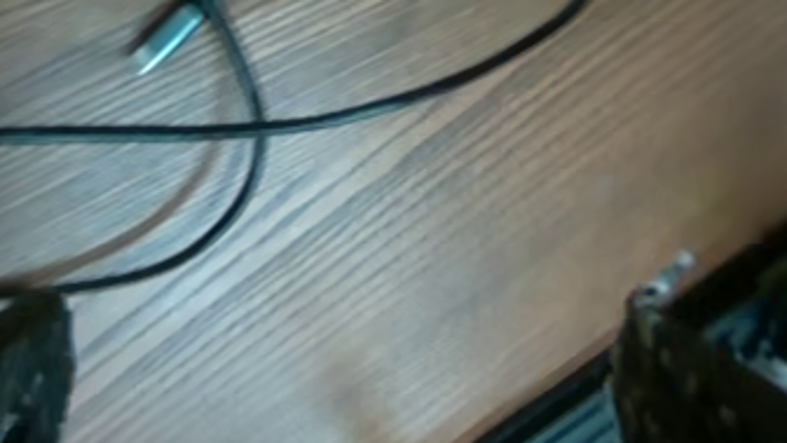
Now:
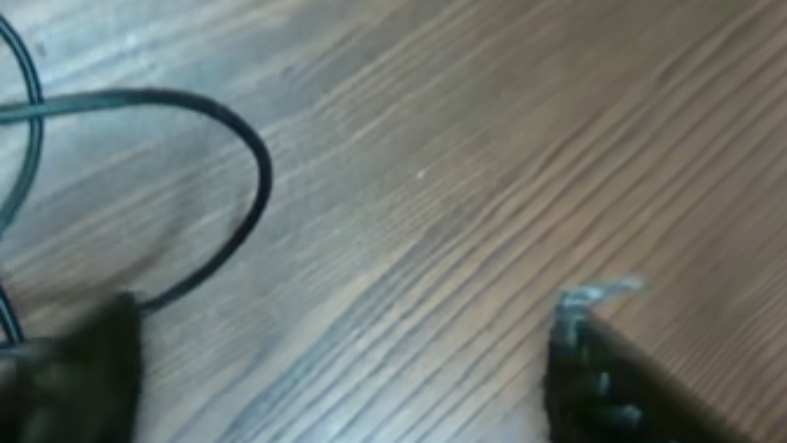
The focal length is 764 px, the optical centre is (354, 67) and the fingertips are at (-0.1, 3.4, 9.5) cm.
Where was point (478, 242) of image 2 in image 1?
[628, 25]
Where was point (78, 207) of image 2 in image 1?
out of view
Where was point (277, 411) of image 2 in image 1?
[438, 153]
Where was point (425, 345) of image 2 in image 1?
[562, 110]
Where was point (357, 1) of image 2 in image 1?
out of view
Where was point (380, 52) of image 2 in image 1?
out of view
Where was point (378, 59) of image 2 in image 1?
out of view
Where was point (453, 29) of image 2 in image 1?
out of view
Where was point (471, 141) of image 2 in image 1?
out of view
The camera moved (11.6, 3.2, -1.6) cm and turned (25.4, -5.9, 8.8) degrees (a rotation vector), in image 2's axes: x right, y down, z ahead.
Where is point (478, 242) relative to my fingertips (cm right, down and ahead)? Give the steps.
In image 1: (628, 25)
Lens distortion: small
Corrected for the turn = (628, 25) rotated by (-25.4, 5.9, -8.8) degrees = (761, 329)
Disparity in x = 761 - 478 = 283 px
Pixels from centre = 761 - 354 = 407 px
Depth = (focal length · move right - pixels from centre · move ahead) / disparity = (764 · 11.6 - 407 · (-1.6)) / 283 = (8862.4 - (-651.2)) / 283 = 9513.6 / 283 = 33.6 cm
Right of the camera = (x - centre x) · depth / focal length = (478 - 354) · 33.6 / 764 = 5.5 cm
Down from the camera = (y - centre y) · depth / focal length = (242 - 67) · 33.6 / 764 = 7.7 cm
Offset = (right, down, depth) - fingertips = (5.5, 7.7, 33.6) - (-0.1, 3.4, 9.5) = (5.6, 4.3, 24.1) cm
If I closed now, would that point be between the fingertips? no
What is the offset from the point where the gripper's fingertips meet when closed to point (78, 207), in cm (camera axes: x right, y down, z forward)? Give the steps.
In image 1: out of view, so can't triangulate
Estimated depth ≈ 28.5 cm
Right of the camera = (x - centre x) · depth / focal length = (78 - 354) · 28.5 / 764 = -10.3 cm
Down from the camera = (y - centre y) · depth / focal length = (207 - 67) · 28.5 / 764 = 5.2 cm
Offset = (right, down, depth) - fingertips = (-10.3, 5.2, 28.5) - (-0.1, 3.4, 9.5) = (-10.2, 1.8, 19.0) cm
If I closed now, would that point be between the fingertips? no
